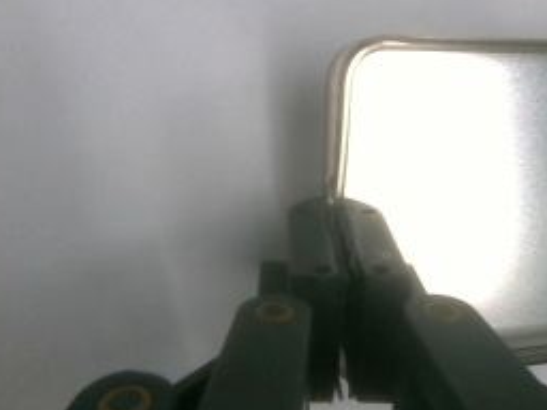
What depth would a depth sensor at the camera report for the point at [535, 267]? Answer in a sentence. The point at [535, 267] sits 122 millimeters from the camera.
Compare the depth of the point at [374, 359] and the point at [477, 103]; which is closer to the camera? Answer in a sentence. Comparing the point at [374, 359] with the point at [477, 103], the nearer to the camera is the point at [374, 359].
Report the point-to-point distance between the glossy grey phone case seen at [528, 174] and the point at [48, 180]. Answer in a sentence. distance from the glossy grey phone case seen at [528, 174] to the point at [48, 180] is roughly 111 millimeters
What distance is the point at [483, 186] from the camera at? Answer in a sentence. The range from the camera to the point at [483, 186] is 108 millimeters.
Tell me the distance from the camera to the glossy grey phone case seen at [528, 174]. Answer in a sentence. The camera is separated from the glossy grey phone case seen at [528, 174] by 112 millimeters.
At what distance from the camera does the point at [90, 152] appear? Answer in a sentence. The photo places the point at [90, 152] at a depth of 100 millimeters.
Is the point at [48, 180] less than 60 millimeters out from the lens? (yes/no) no
